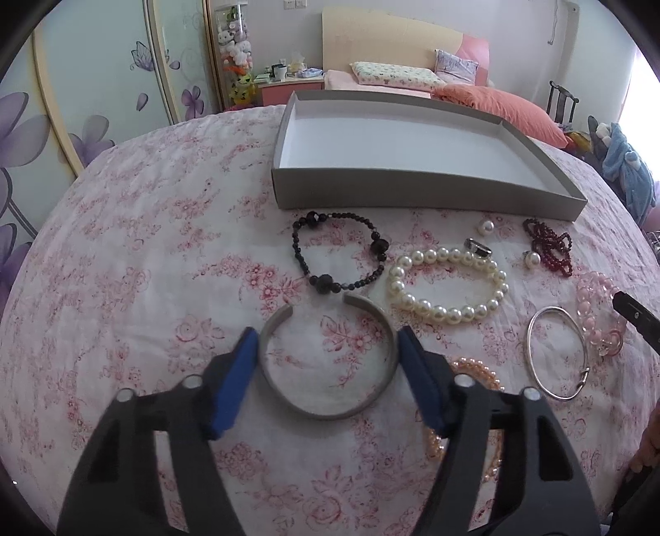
Camera-to-point (203, 129) range? Tell me briefly. -> Roughly 28.5 centimetres from the viewpoint.
Of the two, point (387, 435) and the white floor at pixel (430, 227), which is closest to the camera? Tell me briefly. -> Point (387, 435) is closer.
Say how far point (459, 72) is from the white floor at pixel (430, 227). Tell me briefly. -> That's roughly 223.5 centimetres.
Distance of point (221, 171) from the lens? Tell me briefly. -> It's roughly 21.3 centimetres from the lens.
Say the depth of point (459, 72). Tell me briefly. -> The depth is 139.5 centimetres.
Let me know the depth of point (417, 268). Tell me briefly. -> It's about 15.0 centimetres away.
Which is more close to camera, point (422, 174) or point (294, 164)? Tell me briefly. -> Point (422, 174) is closer.
